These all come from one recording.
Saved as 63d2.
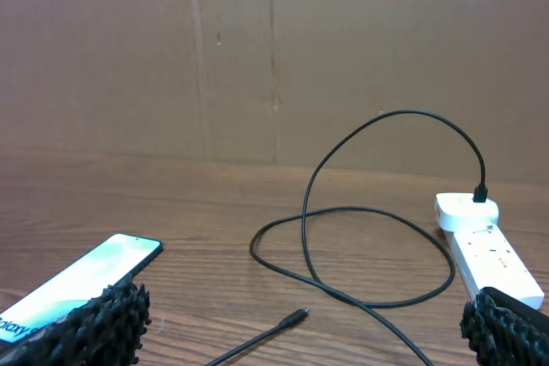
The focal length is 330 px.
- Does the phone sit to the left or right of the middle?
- Left
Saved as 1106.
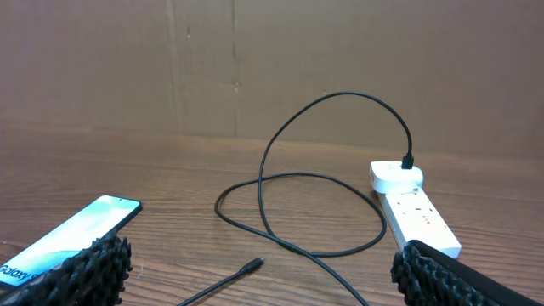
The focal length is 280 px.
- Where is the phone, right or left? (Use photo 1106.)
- Left
